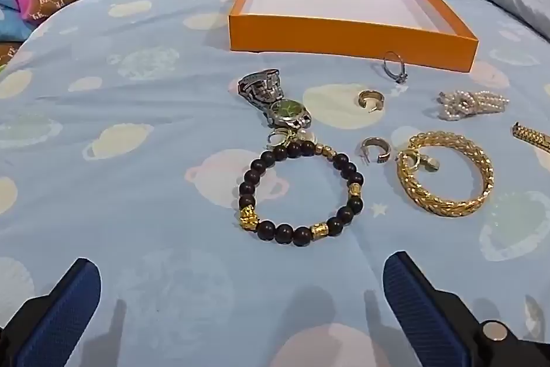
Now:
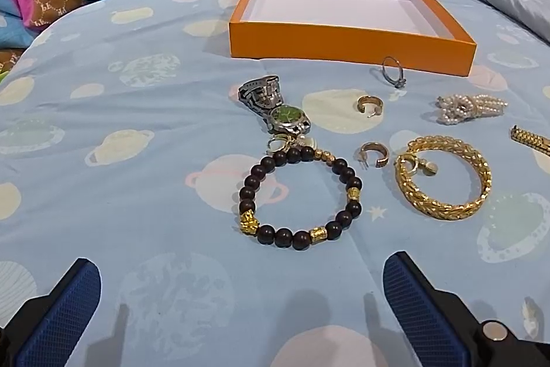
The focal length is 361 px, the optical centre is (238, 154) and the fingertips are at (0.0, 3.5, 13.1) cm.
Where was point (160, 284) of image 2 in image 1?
[158, 280]
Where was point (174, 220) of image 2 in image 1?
[172, 218]
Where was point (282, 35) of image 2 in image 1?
[283, 28]
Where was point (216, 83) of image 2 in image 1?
[215, 76]
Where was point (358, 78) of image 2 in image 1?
[359, 73]
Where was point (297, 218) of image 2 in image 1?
[298, 213]
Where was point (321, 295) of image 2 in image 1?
[325, 292]
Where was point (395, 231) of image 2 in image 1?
[396, 228]
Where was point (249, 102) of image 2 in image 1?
[249, 95]
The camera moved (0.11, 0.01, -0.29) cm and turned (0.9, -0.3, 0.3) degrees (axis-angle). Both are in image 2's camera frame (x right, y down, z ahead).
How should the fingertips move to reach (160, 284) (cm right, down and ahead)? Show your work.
In image 1: (158, 280)
Lens distortion: small
Without the rotation = (158, 280) rotated by (-0.9, 0.3, -0.3) degrees = (160, 287)
Parallax in y = 287 - 284 = 3 px, too small to triangulate
Estimated depth ≈ 14.7 cm
Right of the camera ≈ -3.4 cm
Down from the camera ≈ 5.6 cm
From the fingertips = (right, down, depth) - fingertips = (-3.4, 5.6, 14.7) - (0.0, 3.5, 13.1) = (-3.4, 2.1, 1.6) cm
Is that point where the fingertips would close? no
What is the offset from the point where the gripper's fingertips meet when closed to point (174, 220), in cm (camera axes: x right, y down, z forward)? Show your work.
In image 1: (172, 218)
Lens distortion: small
Without the rotation = (172, 218) rotated by (-0.9, 0.3, -0.3) degrees = (174, 224)
Parallax in y = 224 - 220 = 4 px, too small to triangulate
Estimated depth ≈ 17.3 cm
Right of the camera = (x - centre x) * depth / focal length = (174 - 238) * 17.3 / 361 = -3.1 cm
Down from the camera = (y - centre y) * depth / focal length = (220 - 154) * 17.3 / 361 = 3.2 cm
From the fingertips = (right, down, depth) - fingertips = (-3.1, 3.2, 17.3) - (0.0, 3.5, 13.1) = (-3.1, -0.3, 4.2) cm
Is that point where the fingertips would close? no
